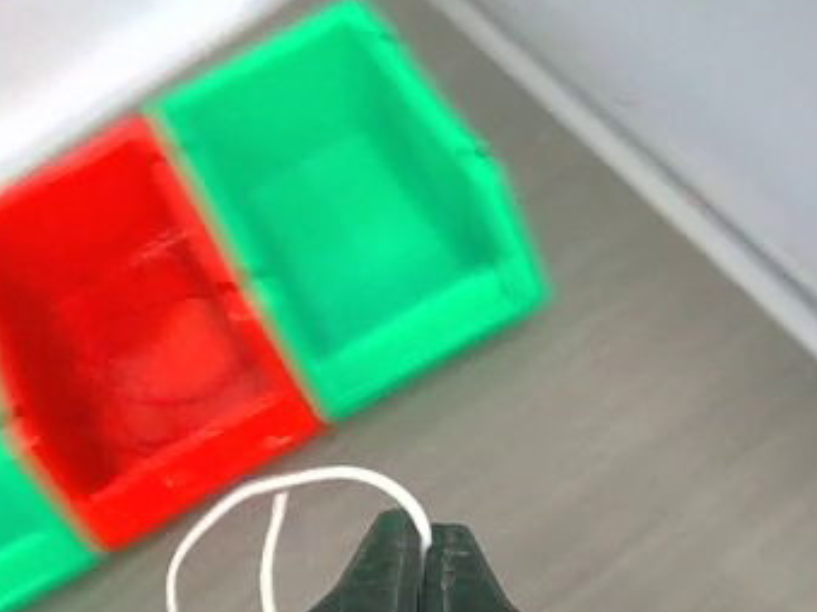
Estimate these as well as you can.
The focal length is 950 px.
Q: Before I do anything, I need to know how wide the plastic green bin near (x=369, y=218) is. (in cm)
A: Maybe 11.9 cm.
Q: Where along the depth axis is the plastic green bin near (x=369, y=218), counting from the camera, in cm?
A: Somewhere near 51.1 cm.
